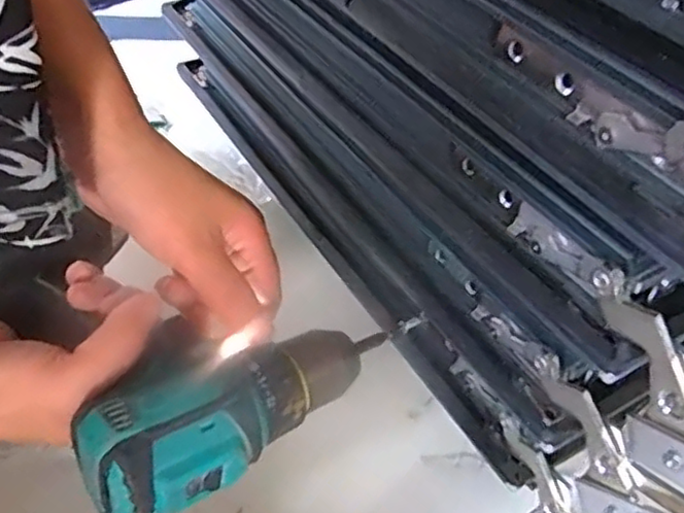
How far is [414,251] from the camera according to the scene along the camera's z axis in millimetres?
372

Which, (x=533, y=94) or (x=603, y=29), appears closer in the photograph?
(x=603, y=29)

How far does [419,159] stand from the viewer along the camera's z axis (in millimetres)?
341

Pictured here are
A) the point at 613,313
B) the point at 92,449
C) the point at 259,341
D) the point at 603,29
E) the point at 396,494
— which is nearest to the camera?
the point at 603,29

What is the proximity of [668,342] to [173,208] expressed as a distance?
21.7cm

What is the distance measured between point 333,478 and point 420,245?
0.522 ft

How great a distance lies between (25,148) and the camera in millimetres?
252

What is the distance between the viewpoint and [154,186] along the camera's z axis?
320 millimetres

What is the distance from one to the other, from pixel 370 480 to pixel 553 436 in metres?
0.157

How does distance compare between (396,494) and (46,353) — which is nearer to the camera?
(46,353)

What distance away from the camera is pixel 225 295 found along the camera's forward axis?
0.331m

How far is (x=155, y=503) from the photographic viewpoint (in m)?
0.280

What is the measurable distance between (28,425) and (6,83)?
0.503 feet

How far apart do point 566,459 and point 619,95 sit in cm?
19.3

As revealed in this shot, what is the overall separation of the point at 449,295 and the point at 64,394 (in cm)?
19.1

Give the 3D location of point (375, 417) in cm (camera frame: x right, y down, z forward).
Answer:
(2.2, 10.6, 44.7)

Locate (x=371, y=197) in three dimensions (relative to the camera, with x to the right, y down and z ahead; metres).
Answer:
(0.017, -0.035, 0.398)

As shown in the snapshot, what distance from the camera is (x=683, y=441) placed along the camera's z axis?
0.231 m

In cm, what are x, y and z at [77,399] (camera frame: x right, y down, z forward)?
(-11.7, 6.3, 30.2)

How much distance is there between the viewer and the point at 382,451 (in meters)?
0.429

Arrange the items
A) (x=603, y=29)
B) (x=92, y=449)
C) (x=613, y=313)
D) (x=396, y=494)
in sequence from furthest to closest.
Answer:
(x=396, y=494), (x=92, y=449), (x=613, y=313), (x=603, y=29)

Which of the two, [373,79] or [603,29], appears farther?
[373,79]

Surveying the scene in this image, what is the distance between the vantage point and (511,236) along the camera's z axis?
11.48 inches
